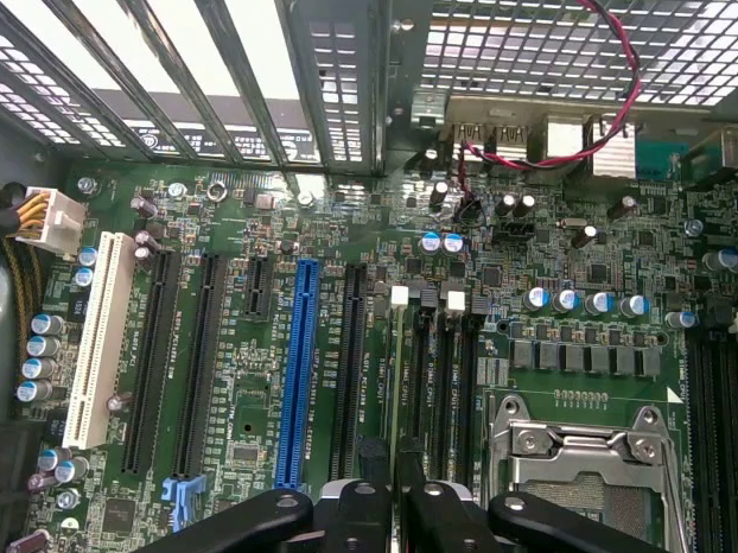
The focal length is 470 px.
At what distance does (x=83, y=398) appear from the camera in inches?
7.03

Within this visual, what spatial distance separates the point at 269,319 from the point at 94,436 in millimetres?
81

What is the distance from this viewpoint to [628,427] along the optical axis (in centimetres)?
18.8

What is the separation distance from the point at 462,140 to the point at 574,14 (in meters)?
0.067

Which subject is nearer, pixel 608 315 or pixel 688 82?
pixel 688 82

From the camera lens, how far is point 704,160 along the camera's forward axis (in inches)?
7.78

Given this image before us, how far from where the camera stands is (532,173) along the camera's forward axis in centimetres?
20.1

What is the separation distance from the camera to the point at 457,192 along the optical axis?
20.8cm

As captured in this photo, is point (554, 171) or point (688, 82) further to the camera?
point (554, 171)

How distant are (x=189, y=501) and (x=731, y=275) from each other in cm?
24.2

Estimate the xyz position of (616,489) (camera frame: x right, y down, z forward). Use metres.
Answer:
(0.096, 0.083, 0.180)

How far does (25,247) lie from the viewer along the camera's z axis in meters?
0.190

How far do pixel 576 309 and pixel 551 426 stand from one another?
1.96 inches

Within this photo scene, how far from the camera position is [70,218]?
0.195 metres

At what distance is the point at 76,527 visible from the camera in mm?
182

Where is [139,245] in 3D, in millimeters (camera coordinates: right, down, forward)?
(-97, -13, 195)

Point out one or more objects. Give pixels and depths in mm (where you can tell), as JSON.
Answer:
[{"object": "green motherboard", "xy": [226, 202], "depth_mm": 208}, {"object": "metal CPU socket", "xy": [587, 465], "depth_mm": 179}, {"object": "red-pink wire", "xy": [634, 94]}, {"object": "white slot latch", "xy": [398, 297], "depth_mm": 181}, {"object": "ram", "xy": [395, 382]}]
